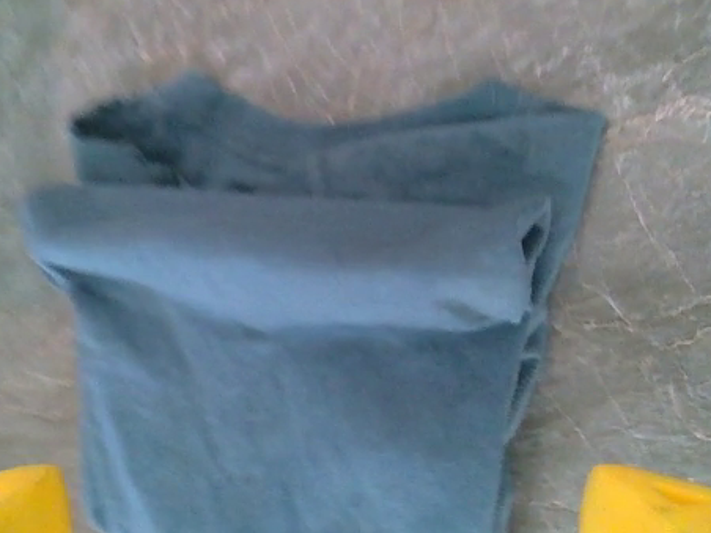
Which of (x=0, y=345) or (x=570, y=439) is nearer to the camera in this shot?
(x=570, y=439)

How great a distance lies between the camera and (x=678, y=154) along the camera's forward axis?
0.681 feet

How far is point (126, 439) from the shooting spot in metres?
0.288

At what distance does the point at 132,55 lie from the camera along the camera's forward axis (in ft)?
1.071

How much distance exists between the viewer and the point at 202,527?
11.11 inches

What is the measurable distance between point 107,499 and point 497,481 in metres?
0.199

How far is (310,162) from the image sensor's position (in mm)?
268

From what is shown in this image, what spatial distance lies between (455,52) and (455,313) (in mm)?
108

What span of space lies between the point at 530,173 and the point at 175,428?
0.630ft

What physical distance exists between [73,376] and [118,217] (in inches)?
7.29

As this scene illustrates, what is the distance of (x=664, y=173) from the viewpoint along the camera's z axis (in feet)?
0.688

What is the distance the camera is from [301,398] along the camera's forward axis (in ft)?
0.829

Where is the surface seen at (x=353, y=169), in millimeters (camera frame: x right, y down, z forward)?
(-1, -40, 254)

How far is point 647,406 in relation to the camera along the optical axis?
21.7 cm

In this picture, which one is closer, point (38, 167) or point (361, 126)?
point (361, 126)

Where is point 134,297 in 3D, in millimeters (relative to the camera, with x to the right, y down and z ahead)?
(-102, 14, 277)

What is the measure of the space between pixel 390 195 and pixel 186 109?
0.121m

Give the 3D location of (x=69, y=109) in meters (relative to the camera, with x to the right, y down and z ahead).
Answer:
(-0.170, -0.094, 0.355)

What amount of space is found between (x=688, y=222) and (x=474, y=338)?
0.080 m

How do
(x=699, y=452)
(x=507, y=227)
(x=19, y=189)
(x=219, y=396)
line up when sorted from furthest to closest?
(x=19, y=189)
(x=219, y=396)
(x=699, y=452)
(x=507, y=227)

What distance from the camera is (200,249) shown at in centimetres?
21.1

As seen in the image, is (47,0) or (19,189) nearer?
(47,0)

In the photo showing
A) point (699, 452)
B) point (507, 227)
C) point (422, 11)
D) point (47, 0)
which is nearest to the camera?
point (507, 227)
